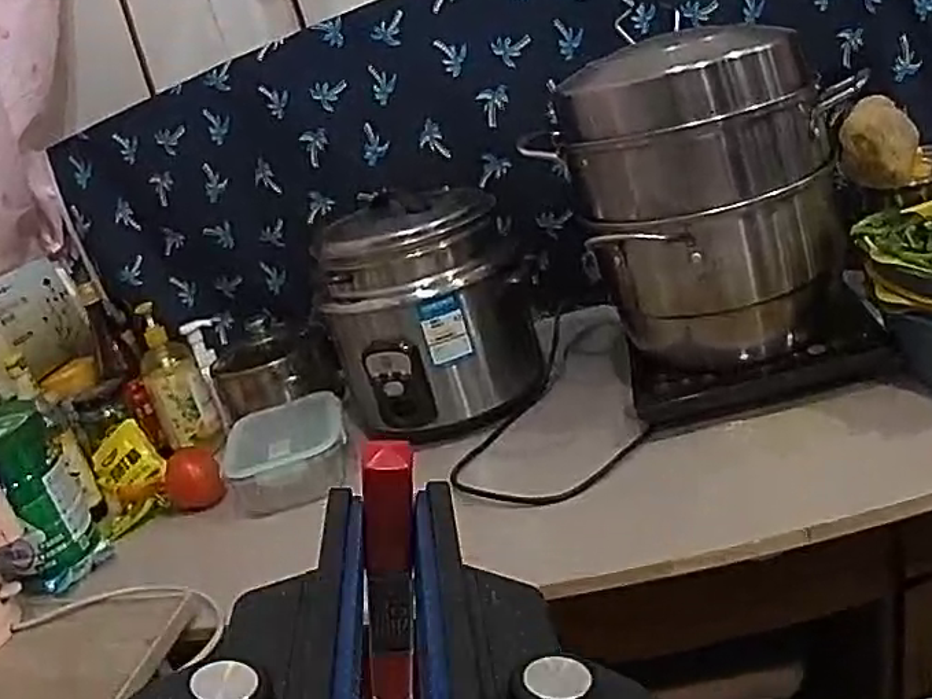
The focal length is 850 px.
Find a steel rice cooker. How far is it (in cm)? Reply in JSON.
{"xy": [420, 279], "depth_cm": 96.0}
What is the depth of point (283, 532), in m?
0.92
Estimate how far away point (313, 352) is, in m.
1.21
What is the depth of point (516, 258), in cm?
102.3
